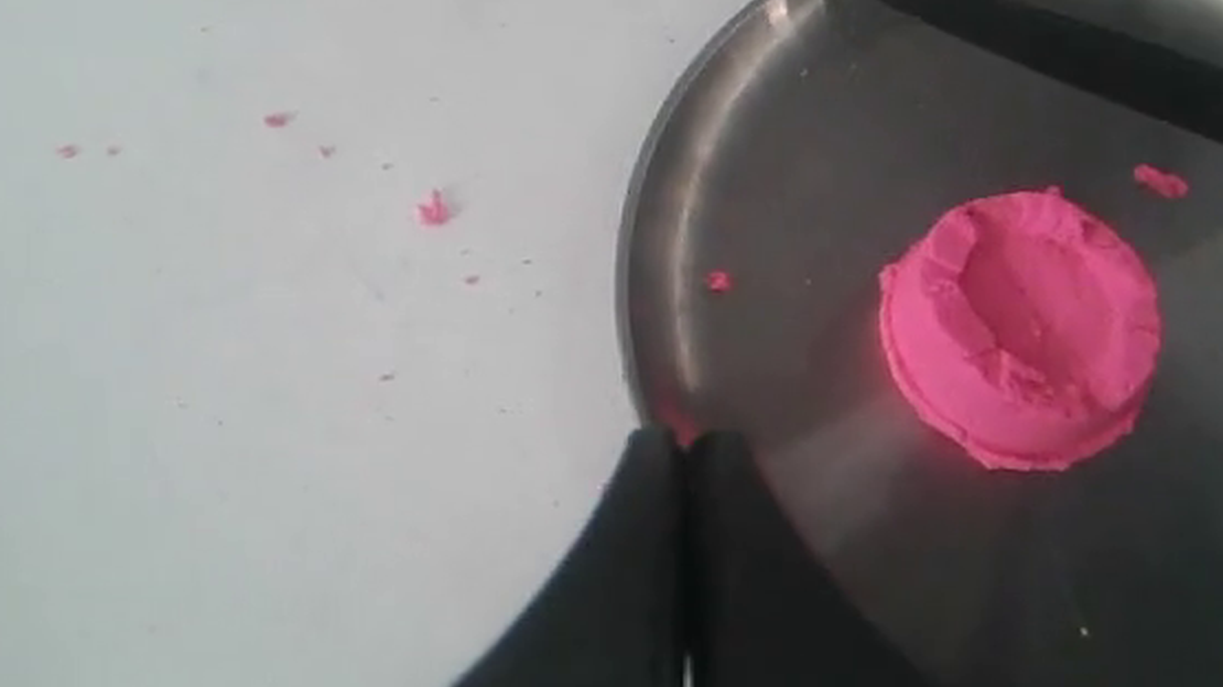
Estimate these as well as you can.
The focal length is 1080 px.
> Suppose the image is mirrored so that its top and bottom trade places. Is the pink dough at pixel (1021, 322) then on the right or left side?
right
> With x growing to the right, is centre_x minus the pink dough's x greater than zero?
no
